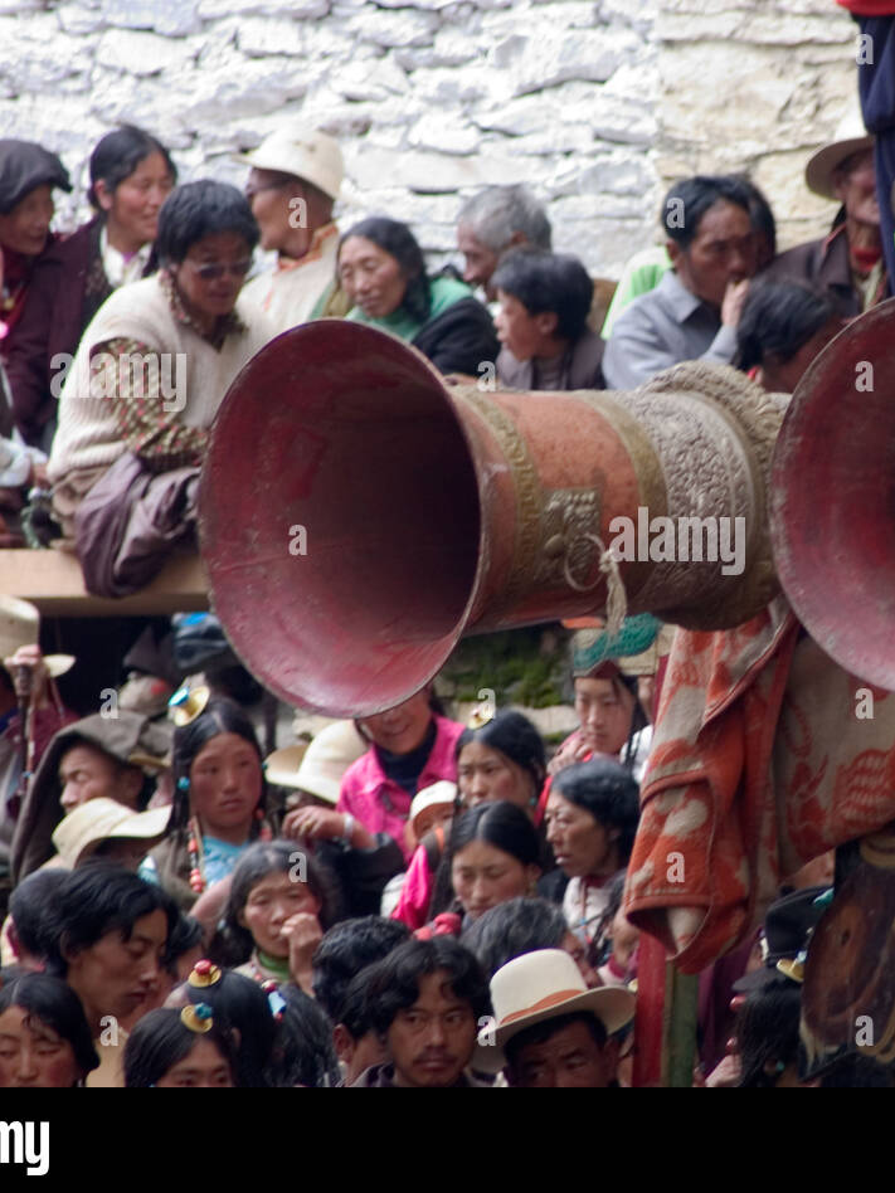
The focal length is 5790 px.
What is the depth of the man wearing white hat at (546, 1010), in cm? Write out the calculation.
Edge pixels: (485, 1021), (632, 1021)
True size ≈ 29.9 cm
Size in the image = 632 − 485 = 147 px
Depth = focal length × true size / size in the image = 5790 × 29.9 / 147 = 1177.7 cm
